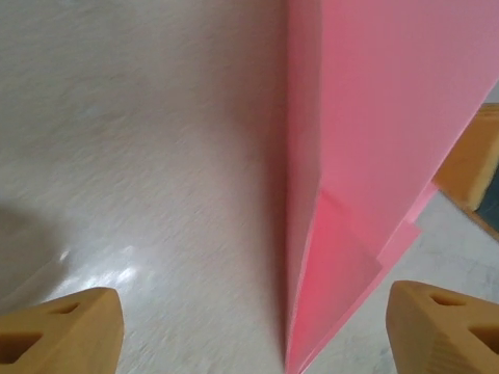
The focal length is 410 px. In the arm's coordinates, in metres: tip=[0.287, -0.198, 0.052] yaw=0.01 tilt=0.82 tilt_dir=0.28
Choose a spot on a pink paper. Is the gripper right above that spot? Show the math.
Pink paper: pixel (416, 2)
Where the gripper would land: (159, 247)
Offset right in the image ~ 0.057 m
Offset up in the image ~ 0.068 m
Image right, in the arm's axes = (cos(yaw), sin(yaw)) = (cos(0.01), sin(0.01)) = (1.000, 0.010)
Image up, in the arm's axes = (-sin(yaw), cos(yaw)) = (-0.010, 1.000)
Move = offset right * image right + offset up * image up = 0.057 * (1.000, 0.010) + 0.068 * (-0.010, 1.000) = (0.056, 0.069) m
Target = tip + move = (0.287, -0.198) + (0.056, 0.069) = (0.343, -0.129) m
Distance to move = sqrt(0.056**2 + 0.069**2) = 0.089 m
Lined up (within 0.02 m)? 0.089 >= 0.02, so no
